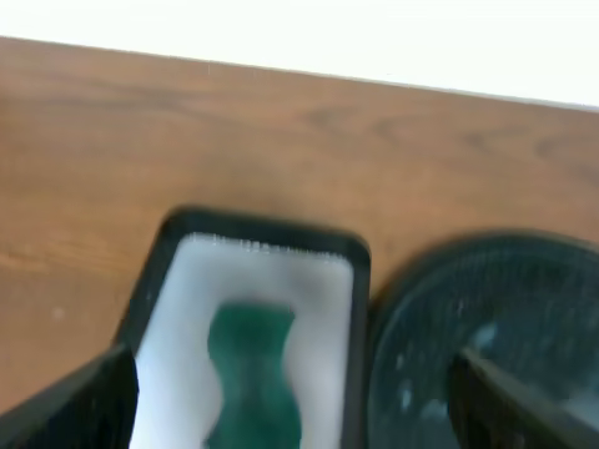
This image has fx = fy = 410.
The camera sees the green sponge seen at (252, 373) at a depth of 12 inches.
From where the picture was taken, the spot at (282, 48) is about 21 inches away.
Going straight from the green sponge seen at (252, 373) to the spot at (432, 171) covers 12 inches.
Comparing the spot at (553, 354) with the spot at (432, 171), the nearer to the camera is the spot at (553, 354).
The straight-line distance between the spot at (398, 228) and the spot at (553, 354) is 7 inches.
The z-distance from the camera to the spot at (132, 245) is 15 inches.
